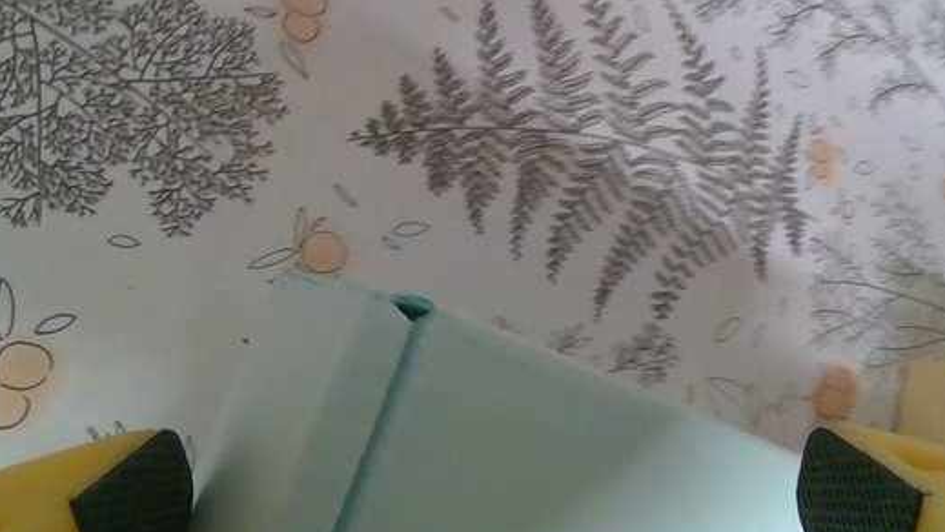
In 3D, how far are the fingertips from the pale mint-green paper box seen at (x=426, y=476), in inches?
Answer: 0.7 inches from the fingertips.
